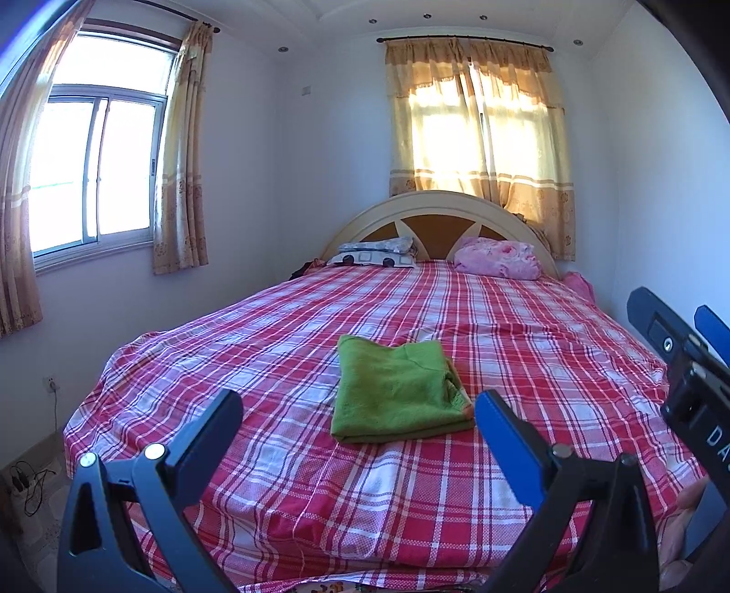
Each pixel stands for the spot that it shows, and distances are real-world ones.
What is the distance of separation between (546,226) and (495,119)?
0.91 m

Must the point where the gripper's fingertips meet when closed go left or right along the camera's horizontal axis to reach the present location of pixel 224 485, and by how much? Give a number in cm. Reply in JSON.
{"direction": "left", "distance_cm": 17.0}

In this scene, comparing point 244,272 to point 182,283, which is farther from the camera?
point 244,272

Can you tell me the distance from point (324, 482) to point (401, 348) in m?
0.33

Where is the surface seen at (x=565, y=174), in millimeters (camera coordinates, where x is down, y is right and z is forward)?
(-1042, 1592, 1498)

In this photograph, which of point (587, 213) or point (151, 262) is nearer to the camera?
point (151, 262)

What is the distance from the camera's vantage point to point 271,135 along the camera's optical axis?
2.09 metres

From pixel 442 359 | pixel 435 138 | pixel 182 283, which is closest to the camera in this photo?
pixel 442 359

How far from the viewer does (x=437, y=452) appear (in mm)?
328

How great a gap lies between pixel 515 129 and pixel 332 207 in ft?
5.43

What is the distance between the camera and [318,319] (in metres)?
0.85

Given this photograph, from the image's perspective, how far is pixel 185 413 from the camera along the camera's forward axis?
406 millimetres

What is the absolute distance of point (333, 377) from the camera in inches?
20.85

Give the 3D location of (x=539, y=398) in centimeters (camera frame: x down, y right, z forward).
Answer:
(15.3, 32.0, 39.6)

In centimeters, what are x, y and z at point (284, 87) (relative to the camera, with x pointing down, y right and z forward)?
(-216.6, -69.6, 200.0)

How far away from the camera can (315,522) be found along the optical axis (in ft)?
0.76

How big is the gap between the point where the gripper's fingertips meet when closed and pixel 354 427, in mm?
249

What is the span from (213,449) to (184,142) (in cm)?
185.5

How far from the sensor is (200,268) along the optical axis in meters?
1.64

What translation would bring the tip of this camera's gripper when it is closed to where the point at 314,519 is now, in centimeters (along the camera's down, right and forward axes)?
(18.7, -4.5, 10.6)

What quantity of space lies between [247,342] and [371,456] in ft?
1.55

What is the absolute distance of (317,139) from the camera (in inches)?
82.42

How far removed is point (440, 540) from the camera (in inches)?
8.12

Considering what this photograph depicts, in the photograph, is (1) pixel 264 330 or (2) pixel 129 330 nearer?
(1) pixel 264 330

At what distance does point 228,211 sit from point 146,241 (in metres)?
0.70

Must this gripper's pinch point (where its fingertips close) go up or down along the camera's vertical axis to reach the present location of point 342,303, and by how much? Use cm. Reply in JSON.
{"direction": "up", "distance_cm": 6.5}

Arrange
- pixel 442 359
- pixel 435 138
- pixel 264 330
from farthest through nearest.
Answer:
pixel 435 138, pixel 264 330, pixel 442 359
